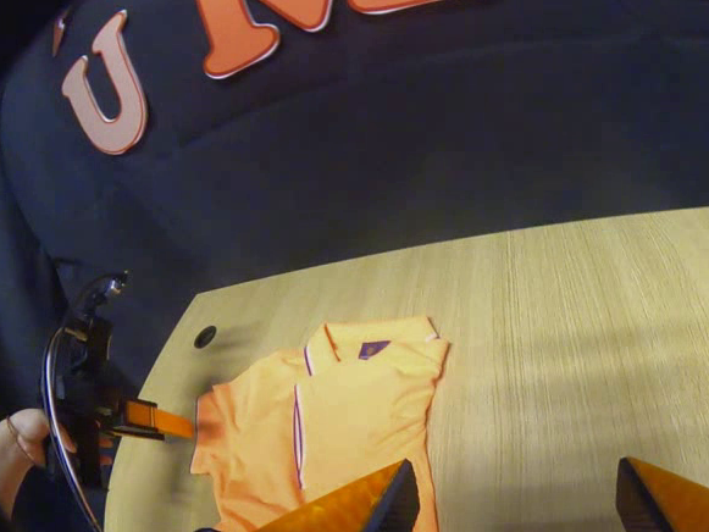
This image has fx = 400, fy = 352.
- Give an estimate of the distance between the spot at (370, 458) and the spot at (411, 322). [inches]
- 7.5 in
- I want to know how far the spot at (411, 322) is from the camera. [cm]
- 45.2 cm
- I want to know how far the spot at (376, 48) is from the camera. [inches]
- 14.5 in
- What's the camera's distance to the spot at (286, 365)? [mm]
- 495 mm
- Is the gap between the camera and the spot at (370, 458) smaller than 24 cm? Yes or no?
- no
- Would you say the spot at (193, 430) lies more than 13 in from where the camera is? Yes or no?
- yes
